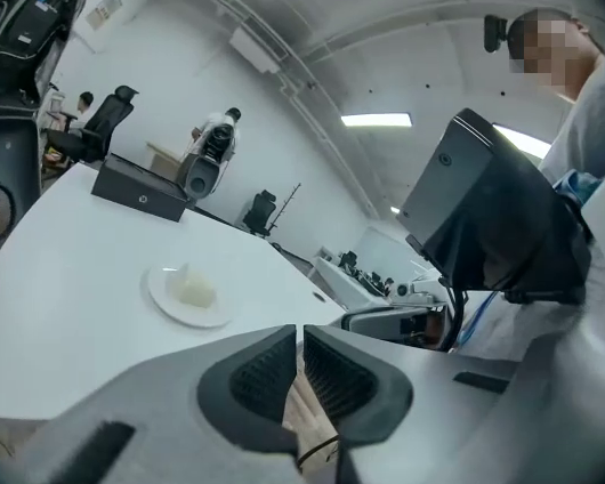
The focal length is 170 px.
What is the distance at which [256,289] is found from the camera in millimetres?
389

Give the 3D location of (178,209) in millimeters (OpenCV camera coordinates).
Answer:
(-327, -87, 394)

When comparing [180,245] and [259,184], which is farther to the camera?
[259,184]

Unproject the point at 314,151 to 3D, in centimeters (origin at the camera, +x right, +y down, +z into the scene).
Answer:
(24.3, -180.4, 319.3)

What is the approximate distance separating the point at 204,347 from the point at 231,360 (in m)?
0.018

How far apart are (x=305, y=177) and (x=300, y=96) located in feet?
4.843

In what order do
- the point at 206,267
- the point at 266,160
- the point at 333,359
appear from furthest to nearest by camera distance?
the point at 266,160 > the point at 206,267 > the point at 333,359

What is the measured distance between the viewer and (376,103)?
2090 millimetres

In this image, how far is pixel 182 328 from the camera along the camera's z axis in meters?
0.173

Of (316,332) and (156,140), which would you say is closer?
(316,332)

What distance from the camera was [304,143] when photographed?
3.018m

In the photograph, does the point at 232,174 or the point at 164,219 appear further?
the point at 232,174

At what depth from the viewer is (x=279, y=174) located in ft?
9.847

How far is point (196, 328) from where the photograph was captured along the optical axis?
190mm

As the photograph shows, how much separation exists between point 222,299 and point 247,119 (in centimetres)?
300.2

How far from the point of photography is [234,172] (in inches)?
101.91

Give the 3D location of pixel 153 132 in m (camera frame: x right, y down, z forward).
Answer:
(-2.066, -1.530, 1.702)

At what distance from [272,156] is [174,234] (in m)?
2.882

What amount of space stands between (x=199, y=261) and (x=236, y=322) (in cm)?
16.4

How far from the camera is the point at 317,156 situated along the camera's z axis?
3.281m

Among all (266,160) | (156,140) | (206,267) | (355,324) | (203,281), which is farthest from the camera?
(266,160)

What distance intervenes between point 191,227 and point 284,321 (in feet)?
1.195

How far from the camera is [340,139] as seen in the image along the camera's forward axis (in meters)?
2.980
